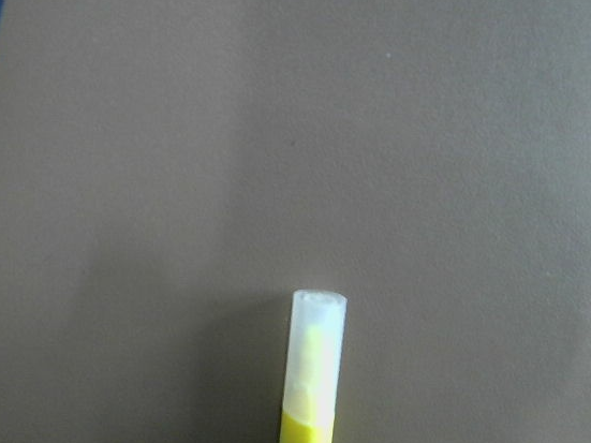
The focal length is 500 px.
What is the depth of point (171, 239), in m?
0.149
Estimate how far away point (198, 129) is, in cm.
14.6
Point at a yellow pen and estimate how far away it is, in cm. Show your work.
Location: (318, 311)
Opposite edges: (286, 372), (336, 377)
Size in pixels = √((336 − 286)² + (377 − 372)²) = 50 px
Physical size ≈ 1.5 cm
Depth = focal length × physical size ÷ size in pixels = 500 × 1.5 ÷ 50 = 15.0 cm
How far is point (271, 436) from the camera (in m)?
0.156
